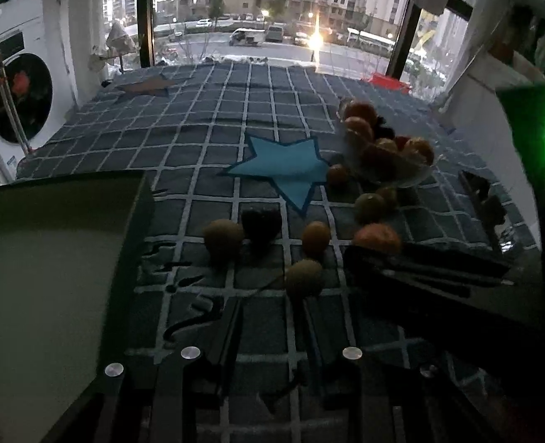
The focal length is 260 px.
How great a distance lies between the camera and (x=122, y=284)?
0.434ft

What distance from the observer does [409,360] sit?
136 millimetres

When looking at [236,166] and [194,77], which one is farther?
[194,77]

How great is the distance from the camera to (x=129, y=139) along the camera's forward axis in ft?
0.87

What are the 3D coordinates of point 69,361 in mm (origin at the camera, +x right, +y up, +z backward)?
(-129, -85, -105)

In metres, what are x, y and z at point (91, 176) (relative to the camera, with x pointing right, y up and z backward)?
(-0.149, 0.040, -0.172)

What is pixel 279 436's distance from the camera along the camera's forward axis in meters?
0.10

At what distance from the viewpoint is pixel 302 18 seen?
1928mm

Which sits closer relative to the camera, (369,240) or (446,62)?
(369,240)

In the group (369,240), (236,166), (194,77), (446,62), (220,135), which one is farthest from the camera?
(446,62)

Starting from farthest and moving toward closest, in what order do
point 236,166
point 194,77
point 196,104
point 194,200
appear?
point 194,77, point 196,104, point 236,166, point 194,200

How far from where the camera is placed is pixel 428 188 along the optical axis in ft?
0.86

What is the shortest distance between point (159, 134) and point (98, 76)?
1.56m

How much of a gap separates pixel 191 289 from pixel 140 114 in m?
0.29

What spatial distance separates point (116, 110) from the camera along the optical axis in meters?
0.32

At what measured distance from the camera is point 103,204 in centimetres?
18.3

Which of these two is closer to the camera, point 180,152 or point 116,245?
point 116,245

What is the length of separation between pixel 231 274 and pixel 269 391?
3.12 inches

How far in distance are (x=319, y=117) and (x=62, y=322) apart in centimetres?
37.0

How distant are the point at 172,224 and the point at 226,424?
5.72 inches

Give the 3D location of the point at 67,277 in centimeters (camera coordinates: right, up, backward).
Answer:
(-15.3, -3.8, -14.2)

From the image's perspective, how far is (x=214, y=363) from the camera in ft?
0.22

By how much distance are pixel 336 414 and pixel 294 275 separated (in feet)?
0.29
